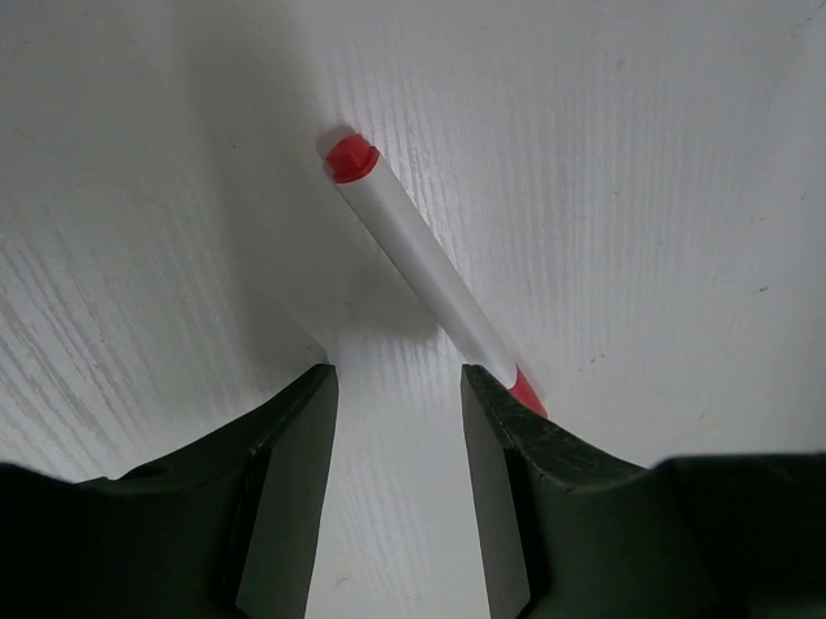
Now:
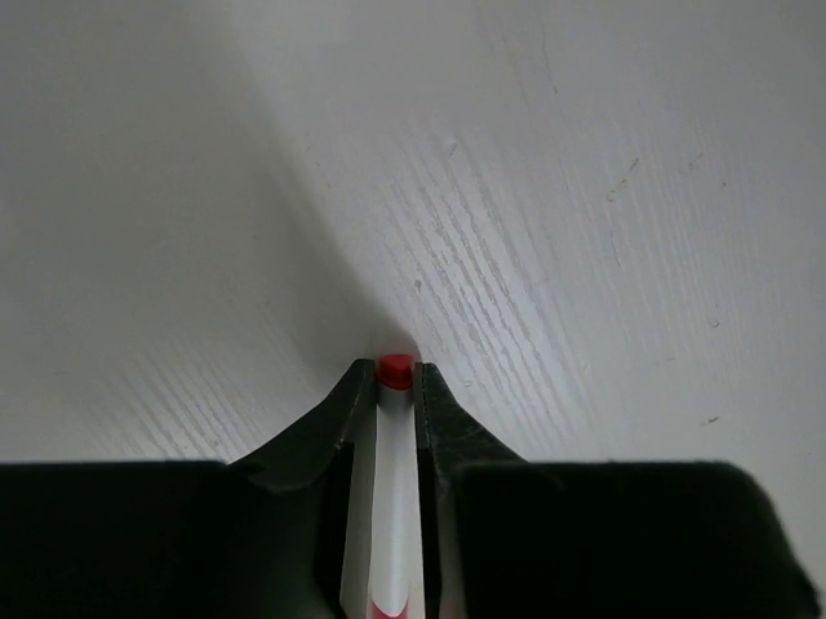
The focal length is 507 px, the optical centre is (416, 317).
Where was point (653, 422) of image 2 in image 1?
[730, 277]
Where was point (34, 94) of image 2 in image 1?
out of view
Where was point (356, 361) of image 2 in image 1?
on the gripper
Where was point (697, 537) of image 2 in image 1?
on the gripper
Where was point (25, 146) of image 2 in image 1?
out of view
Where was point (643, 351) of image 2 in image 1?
[752, 203]
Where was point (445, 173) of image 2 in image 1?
out of view
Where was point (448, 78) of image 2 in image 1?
out of view
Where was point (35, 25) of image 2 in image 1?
out of view
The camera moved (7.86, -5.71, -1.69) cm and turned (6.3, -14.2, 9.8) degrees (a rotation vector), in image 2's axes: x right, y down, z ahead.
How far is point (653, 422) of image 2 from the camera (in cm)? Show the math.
In image 1: (730, 277)
Lens distortion: small
Without the rotation = (730, 277) rotated by (-6.3, 14.2, -9.8) degrees = (925, 254)
Parallax in x = 925 - 653 = 272 px
Pixels from centre = 925 - 416 = 509 px
Depth = (focal length × move right - pixels from centre × move ahead) / parallax = (507 × 7.86 - 509 × (-1.69)) / 272 = (3985.02 - (-860.21)) / 272 = 4845.23 / 272 = 17.8 cm
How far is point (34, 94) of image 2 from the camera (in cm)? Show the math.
In image 1: out of view, so can't triangulate
Depth by eye ≈ 11.1 cm
